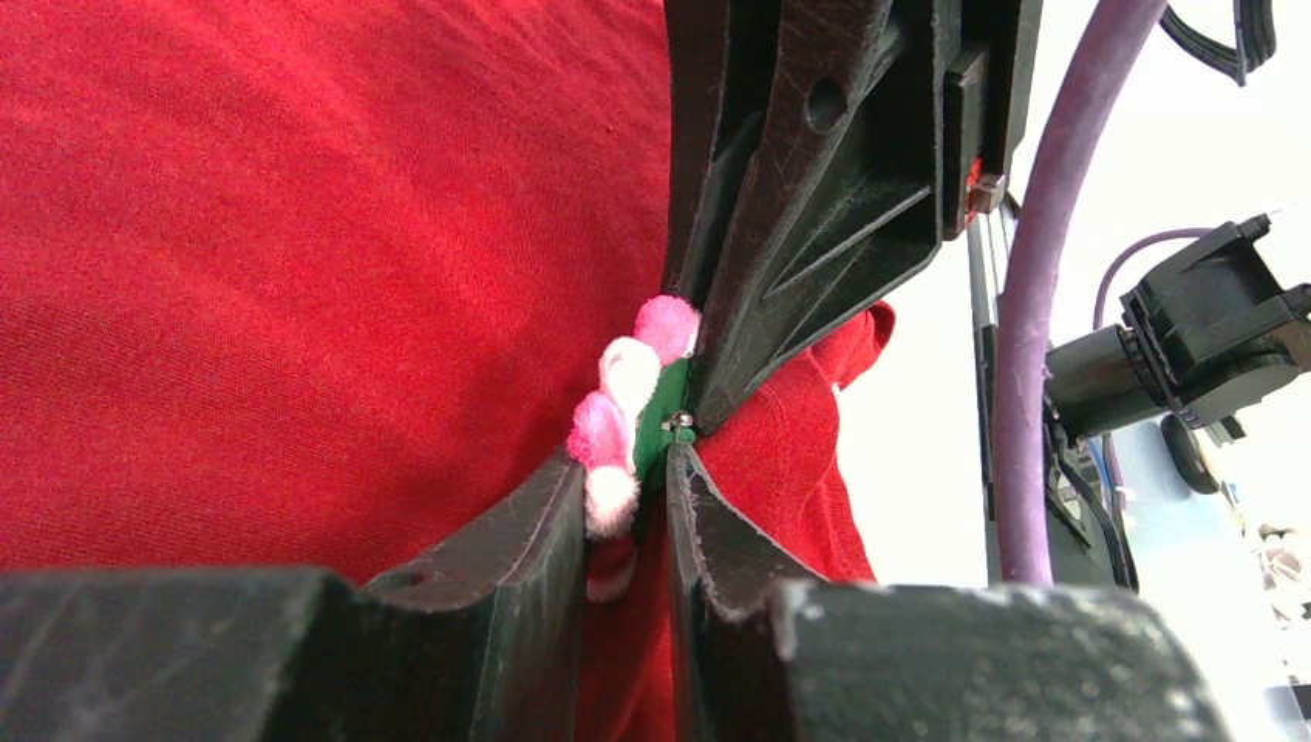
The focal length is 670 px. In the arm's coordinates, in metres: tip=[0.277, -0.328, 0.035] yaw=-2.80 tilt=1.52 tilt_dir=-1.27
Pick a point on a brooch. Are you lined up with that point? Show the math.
Brooch: at (626, 379)
Where the gripper would land if lowered straight down: (628, 455)
Gap right in the picture ≈ -0.016 m
Gap up in the picture ≈ 0.003 m
Picture right, in the arm's axes = (cos(yaw), sin(yaw)) = (cos(-2.80), sin(-2.80)) = (-0.942, -0.335)
Picture up, in the arm's axes = (-sin(yaw), cos(yaw)) = (0.335, -0.942)
Move = gap right × picture right + gap up × picture up = -0.016 × (-0.942, -0.335) + 0.003 × (0.335, -0.942) = (0.016, 0.003) m
New position = tip + move = (0.277, -0.328) + (0.016, 0.003) = (0.293, -0.325) m
Length of the move = √(0.016² + 0.003²) = 0.016 m
Lined up (within 0.02 m)? 0.016 < 0.02, so yes
